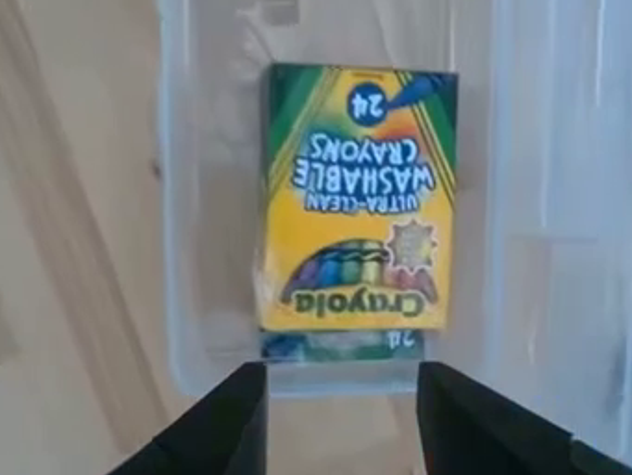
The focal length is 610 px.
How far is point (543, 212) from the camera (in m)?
0.269
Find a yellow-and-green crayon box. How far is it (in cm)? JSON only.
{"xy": [360, 201], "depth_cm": 22.6}
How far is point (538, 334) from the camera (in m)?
0.277
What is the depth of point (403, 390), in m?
0.272
